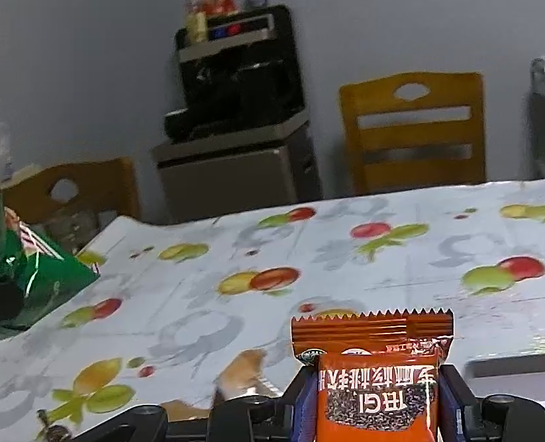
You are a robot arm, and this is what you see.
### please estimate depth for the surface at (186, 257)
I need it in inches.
About 28.0 inches.

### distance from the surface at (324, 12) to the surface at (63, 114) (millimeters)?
Roughly 899 millimeters in a straight line.

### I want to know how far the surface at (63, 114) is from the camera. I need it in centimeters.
The depth is 150.7 centimeters.

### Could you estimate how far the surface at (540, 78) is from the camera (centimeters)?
Close to 123.7 centimeters.

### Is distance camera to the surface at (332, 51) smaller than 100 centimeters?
no

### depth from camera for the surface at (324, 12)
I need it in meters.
I'd say 1.486 meters.

